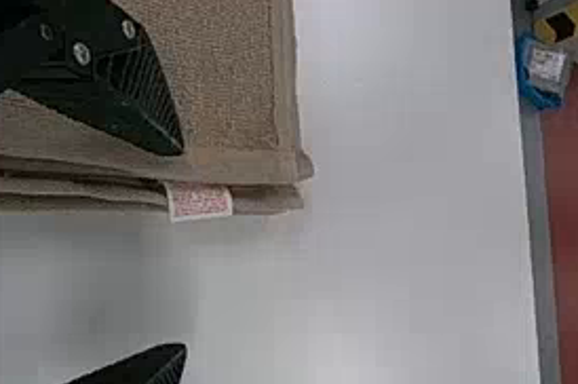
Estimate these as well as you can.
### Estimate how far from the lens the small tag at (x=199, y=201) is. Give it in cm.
21.8 centimetres

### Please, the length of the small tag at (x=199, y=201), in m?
0.029 metres

